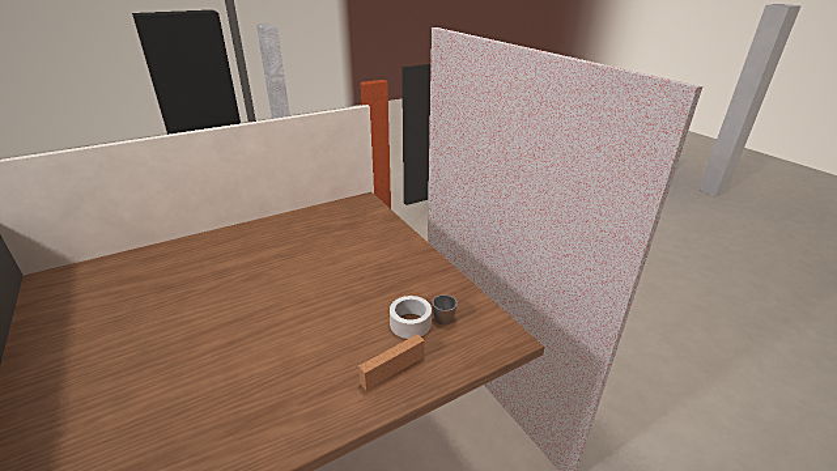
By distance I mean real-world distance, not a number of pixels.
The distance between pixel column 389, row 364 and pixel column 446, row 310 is 20.7cm.
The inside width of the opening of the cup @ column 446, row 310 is 5.6cm.
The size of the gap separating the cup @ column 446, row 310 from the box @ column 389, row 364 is 10.0cm.
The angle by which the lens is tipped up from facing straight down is 58°.
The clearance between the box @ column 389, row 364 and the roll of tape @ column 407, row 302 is 4.1cm.
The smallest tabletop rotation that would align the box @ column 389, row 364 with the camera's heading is 52°.
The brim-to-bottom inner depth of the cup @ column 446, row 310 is 4.3cm.
